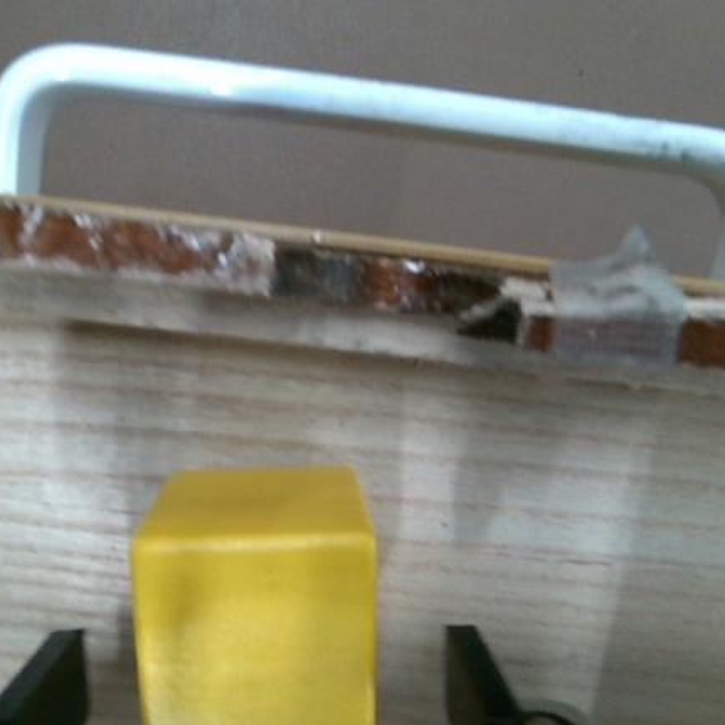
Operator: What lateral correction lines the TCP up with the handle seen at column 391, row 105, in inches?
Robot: Right: 1.0 in
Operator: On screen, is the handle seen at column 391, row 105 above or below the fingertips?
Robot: Above
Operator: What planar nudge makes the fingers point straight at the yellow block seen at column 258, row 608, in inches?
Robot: Left: 0.0 in, then up: 0.9 in
